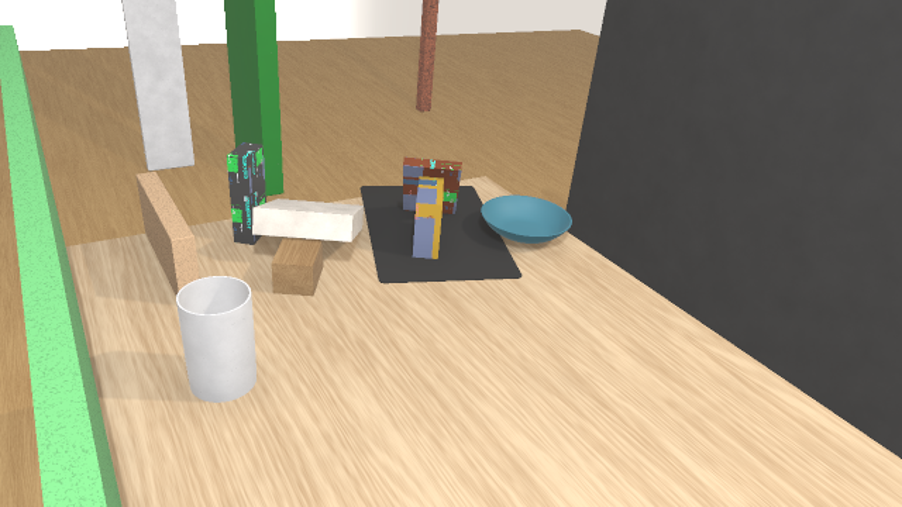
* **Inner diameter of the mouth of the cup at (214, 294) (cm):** 7.4 cm
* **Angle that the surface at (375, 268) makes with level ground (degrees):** 6°
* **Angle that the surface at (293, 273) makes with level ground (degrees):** 90°
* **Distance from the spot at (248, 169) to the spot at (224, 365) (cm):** 37.5 cm
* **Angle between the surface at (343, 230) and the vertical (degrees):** 20°
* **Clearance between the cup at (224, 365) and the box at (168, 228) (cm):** 13.7 cm
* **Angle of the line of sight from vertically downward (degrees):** 60°
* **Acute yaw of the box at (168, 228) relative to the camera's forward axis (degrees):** 36°
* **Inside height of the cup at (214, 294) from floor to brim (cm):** 12.1 cm
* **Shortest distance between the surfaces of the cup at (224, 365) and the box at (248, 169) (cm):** 28.9 cm
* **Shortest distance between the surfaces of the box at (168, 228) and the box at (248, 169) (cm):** 8.9 cm
